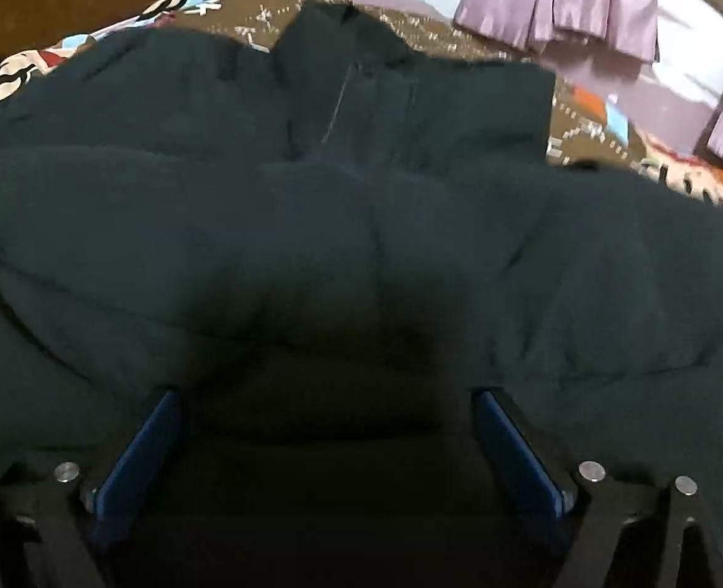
In camera coordinates, the spot at pixel (x=62, y=323) has a depth of 10 cm.
The distance between the camera and the spot at pixel (x=277, y=73) comes out to 25 cm.
Relative to the camera, the spot at pixel (x=389, y=14) is deeper than the spot at pixel (x=557, y=465) by 62 cm.
Of the two, the spot at pixel (x=392, y=34) and the spot at pixel (x=519, y=150), the one nearest the camera is the spot at pixel (x=519, y=150).
The estimated depth of the spot at pixel (x=548, y=501) from the camera is 7 cm.
Measured point to point, the spot at pixel (x=277, y=73) and the spot at pixel (x=557, y=465) are 29 cm apart.
